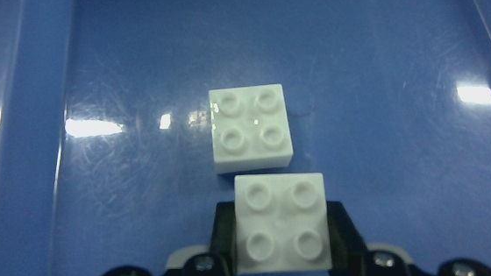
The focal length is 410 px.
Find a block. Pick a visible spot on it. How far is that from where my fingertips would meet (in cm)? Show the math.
Where the fingertips would meet: at (279, 227), depth: about 16.0 cm
Block: at (280, 208), depth: about 14.4 cm
Forward = object depth - fingertip depth = 14.4 - 16.0 = -1.6 cm
Right of the fingertips: about -0.1 cm
Down from the fingertips: about -1.3 cm
Distance = sqrt(forward^2 + right^2 + down^2) = sqrt((-1.6)^2 + (-0.1)^2 + (-1.3)^2) = 2.1 cm
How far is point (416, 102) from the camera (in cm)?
19.7
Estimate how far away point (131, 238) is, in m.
0.17
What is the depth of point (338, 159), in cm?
18.3
